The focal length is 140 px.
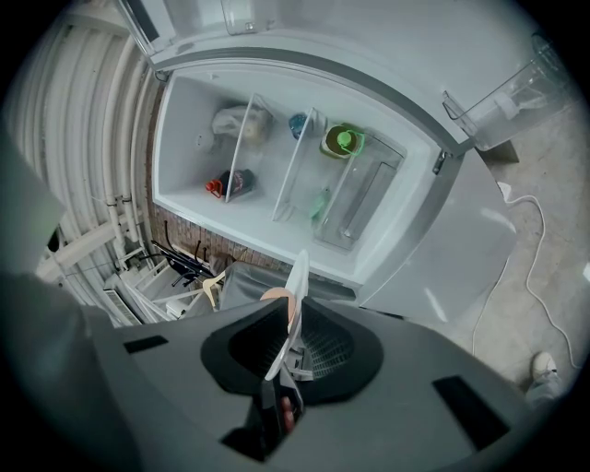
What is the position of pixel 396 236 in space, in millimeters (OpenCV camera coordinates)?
(266, 14, 320)

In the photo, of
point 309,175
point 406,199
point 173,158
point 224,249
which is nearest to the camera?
point 406,199

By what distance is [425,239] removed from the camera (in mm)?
241

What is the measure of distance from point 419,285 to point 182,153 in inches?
35.19

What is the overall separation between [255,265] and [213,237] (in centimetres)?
75.9

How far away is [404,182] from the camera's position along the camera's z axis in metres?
0.303

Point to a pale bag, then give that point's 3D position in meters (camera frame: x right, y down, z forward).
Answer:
(235, 121), at (-0.243, -0.446, 0.451)

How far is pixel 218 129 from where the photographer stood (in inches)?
18.34

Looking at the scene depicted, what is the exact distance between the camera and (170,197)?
395 millimetres

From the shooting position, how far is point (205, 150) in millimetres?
498

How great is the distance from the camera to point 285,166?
686mm

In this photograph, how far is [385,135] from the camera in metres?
0.310

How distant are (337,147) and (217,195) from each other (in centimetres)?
44.0

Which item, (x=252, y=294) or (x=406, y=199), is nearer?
(x=406, y=199)

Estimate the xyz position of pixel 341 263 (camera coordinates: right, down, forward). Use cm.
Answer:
(15.1, 10.5, 43.9)

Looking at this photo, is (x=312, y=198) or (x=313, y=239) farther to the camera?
(x=312, y=198)

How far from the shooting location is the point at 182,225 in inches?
44.69

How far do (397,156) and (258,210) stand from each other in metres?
0.525
